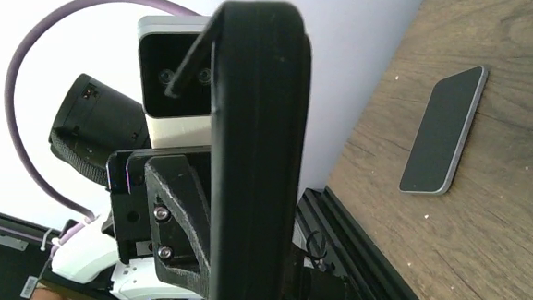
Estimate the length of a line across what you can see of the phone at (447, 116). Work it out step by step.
Real size ≈ 14.7 cm
Opposite edges: (422, 193), (463, 72)
Apparent size = √((463 − 422)² + (193 − 72)²) = 128 px
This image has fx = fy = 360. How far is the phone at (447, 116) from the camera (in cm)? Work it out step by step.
Distance from the camera = focal length × real size ÷ apparent size = 360 × 14.7 ÷ 128 = 41.3 cm
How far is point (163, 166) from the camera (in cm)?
16.7
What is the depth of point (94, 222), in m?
0.398
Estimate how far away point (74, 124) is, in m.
0.240
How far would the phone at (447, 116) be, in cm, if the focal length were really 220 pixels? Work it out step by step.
Distance from the camera = focal length × real size ÷ apparent size = 220 × 14.7 ÷ 128 = 25.3 cm
